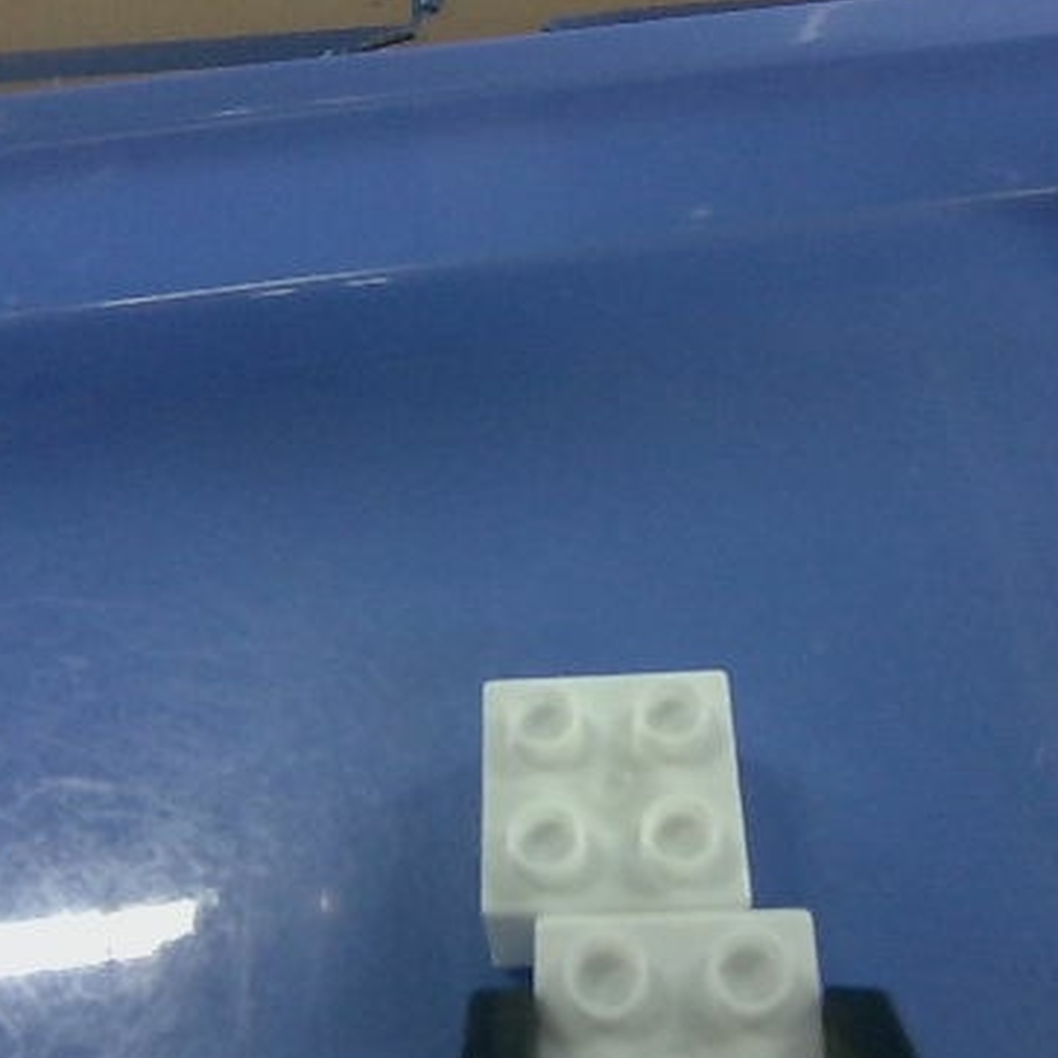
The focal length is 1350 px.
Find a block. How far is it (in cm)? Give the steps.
Location: (609, 773)
Endpoints: (483, 825), (742, 799)
Apparent size = sqrt((742 - 483)**2 + (825 - 799)**2) = 260 px
Real size ~ 3.2 cm
Distance = focal length * real size / apparent size = 1350 * 3.2 / 260 = 16.6 cm
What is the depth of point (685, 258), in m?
0.24
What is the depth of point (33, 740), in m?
0.20
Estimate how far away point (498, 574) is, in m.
0.21
